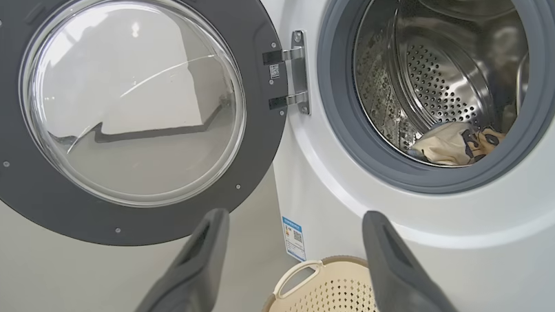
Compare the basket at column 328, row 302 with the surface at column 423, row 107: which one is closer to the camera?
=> The basket at column 328, row 302
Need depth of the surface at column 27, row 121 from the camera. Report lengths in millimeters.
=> About 408 millimeters
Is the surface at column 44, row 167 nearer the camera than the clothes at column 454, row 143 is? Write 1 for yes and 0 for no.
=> 1
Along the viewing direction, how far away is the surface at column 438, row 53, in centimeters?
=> About 68.7 centimeters
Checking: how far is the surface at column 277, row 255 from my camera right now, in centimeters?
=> About 82.2 centimeters
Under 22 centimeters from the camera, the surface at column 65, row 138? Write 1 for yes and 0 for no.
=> 0
